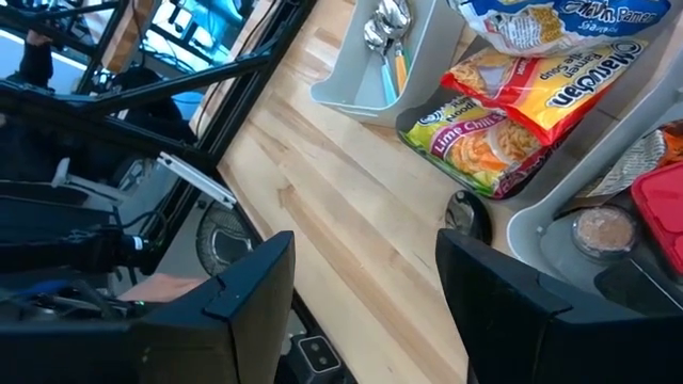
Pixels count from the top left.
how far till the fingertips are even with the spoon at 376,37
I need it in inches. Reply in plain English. Still 16.0 inches.
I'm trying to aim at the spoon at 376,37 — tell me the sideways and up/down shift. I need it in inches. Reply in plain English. The move is 1.5 inches right and 3.2 inches up.
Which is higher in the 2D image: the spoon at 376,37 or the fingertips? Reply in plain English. The spoon at 376,37 is higher in the 2D image.
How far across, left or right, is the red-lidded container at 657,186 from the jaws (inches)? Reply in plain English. Maybe 7.2 inches right.
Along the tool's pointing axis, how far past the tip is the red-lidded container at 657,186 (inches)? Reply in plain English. 3.9 inches forward.
